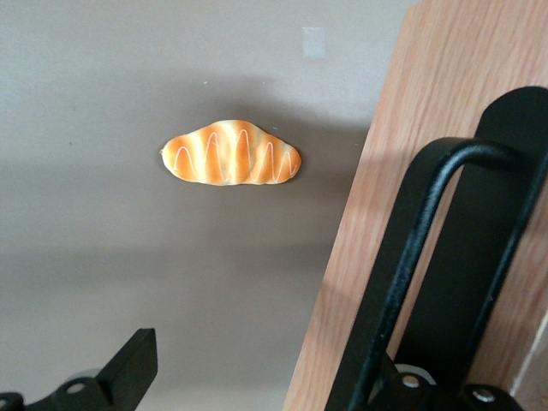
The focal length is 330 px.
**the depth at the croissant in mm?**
about 297 mm

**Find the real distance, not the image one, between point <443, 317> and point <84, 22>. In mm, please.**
about 333 mm

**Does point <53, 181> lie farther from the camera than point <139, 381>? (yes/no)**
yes

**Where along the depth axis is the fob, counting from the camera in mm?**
not found

